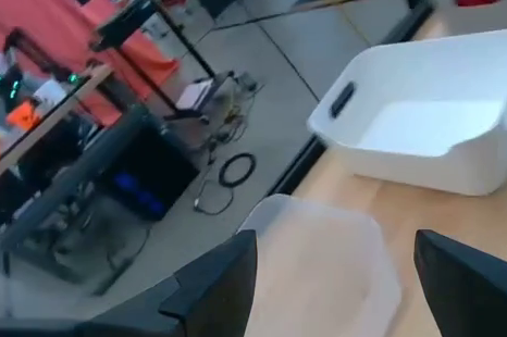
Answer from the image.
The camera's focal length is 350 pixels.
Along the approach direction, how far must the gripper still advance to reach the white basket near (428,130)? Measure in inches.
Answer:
Approx. 11.9 in.
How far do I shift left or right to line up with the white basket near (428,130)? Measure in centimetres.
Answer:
Estimate: 12.9 cm right.
